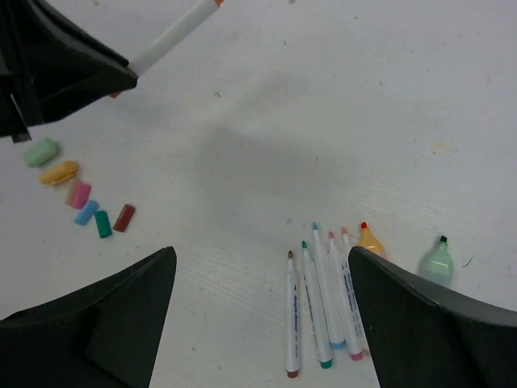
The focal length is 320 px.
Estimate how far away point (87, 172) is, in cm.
37.9
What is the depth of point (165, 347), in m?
0.33
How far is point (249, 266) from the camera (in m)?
0.31
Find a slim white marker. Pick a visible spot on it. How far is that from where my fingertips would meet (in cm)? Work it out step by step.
Where the fingertips would meet: pixel (261, 237), depth ≈ 14.9 cm
Slim white marker: pixel (321, 341), depth ≈ 27.8 cm
Ahead = object depth - fingertip depth = 27.8 - 14.9 = 12.9 cm
Right of the fingertips ≈ 5.2 cm
Down from the fingertips ≈ 10.7 cm
Straight-line distance = √(ahead² + right² + down²) = √(12.9² + 5.2² + 10.7²) = 17.5 cm
